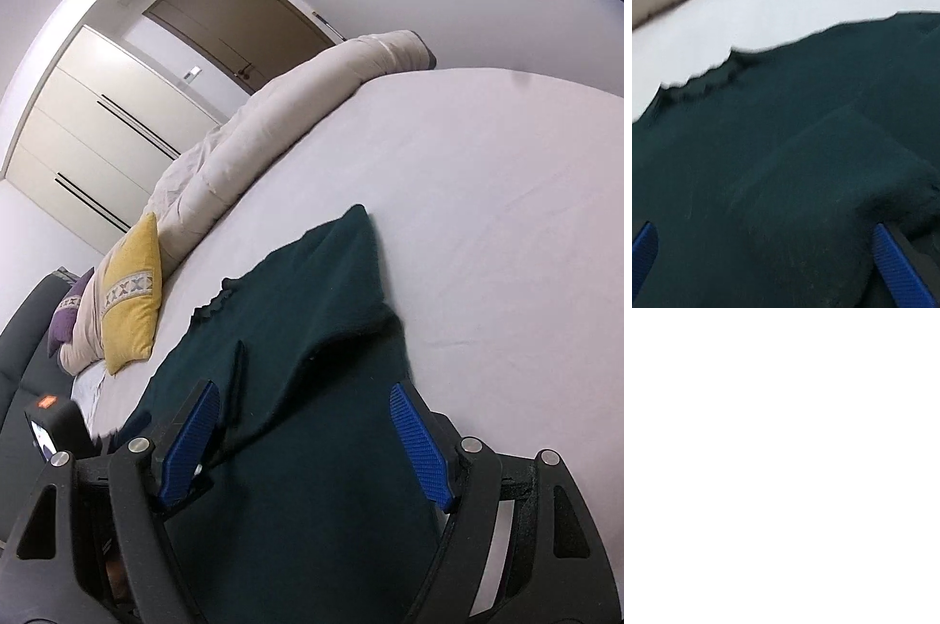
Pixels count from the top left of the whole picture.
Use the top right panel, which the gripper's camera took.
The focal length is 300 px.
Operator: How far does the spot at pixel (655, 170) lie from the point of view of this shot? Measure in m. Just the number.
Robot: 0.219
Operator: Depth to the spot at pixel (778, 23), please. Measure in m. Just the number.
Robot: 0.343
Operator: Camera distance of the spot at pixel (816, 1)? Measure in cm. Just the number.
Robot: 35.2
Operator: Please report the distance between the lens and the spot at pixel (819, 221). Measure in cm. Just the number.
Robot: 13.2
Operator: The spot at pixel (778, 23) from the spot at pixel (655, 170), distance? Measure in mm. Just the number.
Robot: 238
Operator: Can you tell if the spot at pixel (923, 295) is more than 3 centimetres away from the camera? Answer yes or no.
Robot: Yes.
